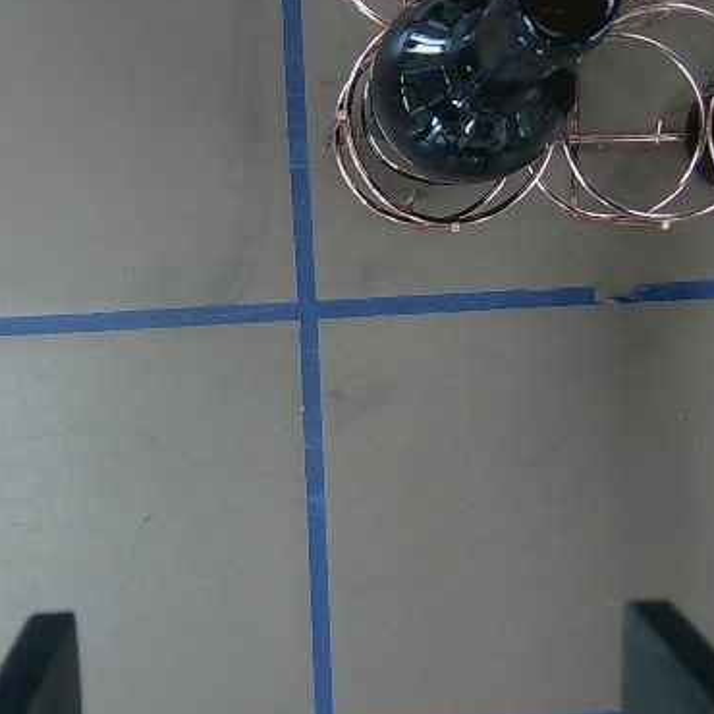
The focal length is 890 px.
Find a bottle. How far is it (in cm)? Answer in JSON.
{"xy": [473, 80], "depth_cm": 27.7}
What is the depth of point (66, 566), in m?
0.487
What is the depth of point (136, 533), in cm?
48.6
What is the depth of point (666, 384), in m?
0.480
